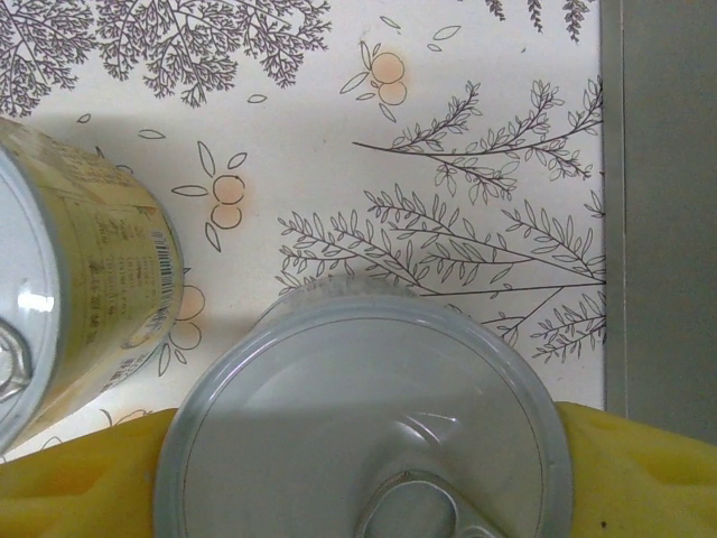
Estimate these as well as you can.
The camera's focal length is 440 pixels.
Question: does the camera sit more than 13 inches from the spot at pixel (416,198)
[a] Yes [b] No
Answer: [b] No

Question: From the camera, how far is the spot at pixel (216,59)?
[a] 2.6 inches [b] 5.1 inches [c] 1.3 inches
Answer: [b] 5.1 inches

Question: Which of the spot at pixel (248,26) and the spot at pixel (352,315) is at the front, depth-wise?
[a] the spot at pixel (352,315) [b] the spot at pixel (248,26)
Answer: [a] the spot at pixel (352,315)

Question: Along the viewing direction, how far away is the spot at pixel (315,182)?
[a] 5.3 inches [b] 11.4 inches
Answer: [a] 5.3 inches

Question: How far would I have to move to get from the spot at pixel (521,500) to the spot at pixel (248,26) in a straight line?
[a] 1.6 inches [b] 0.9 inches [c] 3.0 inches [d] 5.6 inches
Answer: [d] 5.6 inches

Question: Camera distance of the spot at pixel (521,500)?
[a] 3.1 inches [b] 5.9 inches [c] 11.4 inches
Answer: [a] 3.1 inches

